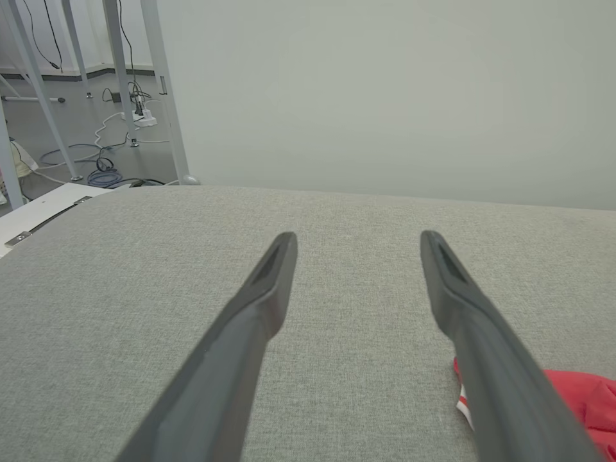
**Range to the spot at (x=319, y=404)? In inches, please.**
8.3in.

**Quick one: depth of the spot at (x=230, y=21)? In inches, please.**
The spot at (x=230, y=21) sits about 21.4in away.

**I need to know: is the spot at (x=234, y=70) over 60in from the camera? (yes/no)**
no

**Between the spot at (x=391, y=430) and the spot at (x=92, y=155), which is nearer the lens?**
The spot at (x=391, y=430) is closest.

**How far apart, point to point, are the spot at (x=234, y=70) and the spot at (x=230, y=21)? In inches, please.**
roughly 3.2in

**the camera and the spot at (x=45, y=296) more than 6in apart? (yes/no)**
yes

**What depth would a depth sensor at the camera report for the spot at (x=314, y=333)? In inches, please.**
Maybe 9.9in.

